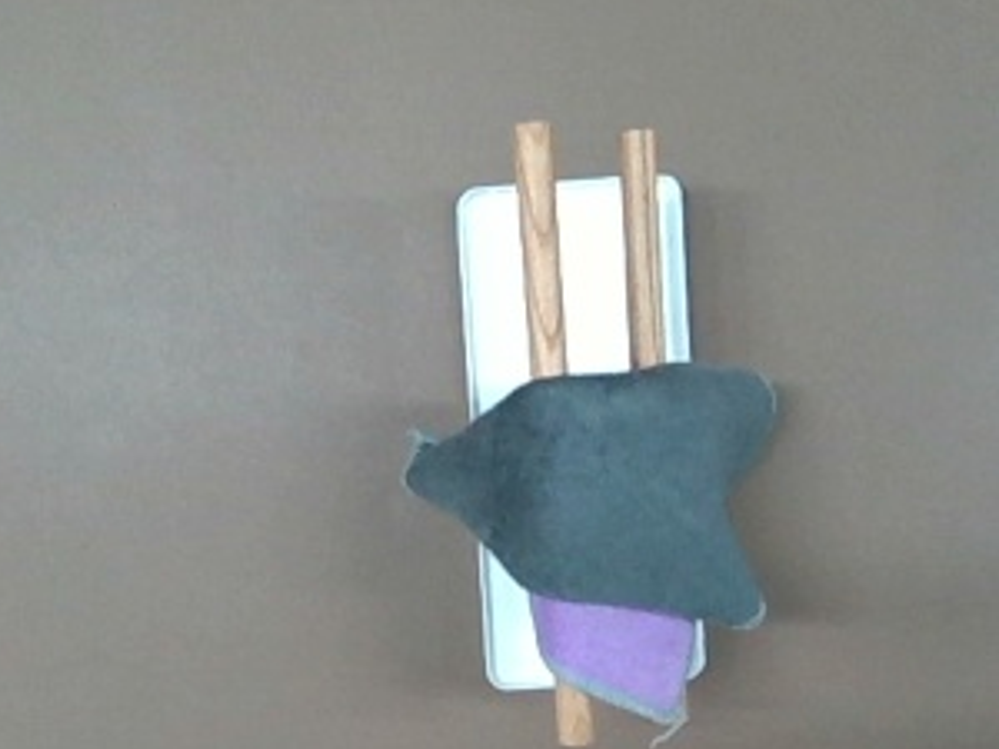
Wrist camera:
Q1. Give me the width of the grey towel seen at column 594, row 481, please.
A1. ~8.5 centimeters

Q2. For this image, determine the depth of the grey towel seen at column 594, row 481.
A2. ~48.8 centimeters

